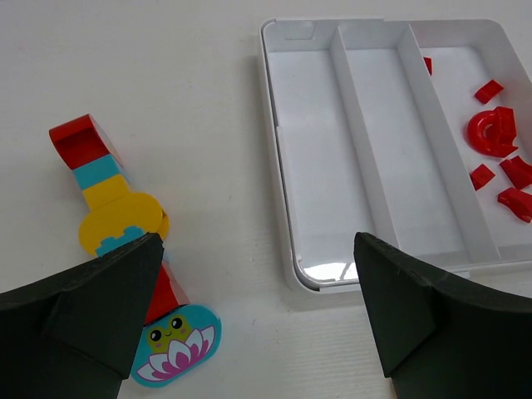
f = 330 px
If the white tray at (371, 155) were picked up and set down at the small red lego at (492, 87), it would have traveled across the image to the right.
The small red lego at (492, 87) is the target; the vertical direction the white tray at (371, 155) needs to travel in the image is up.
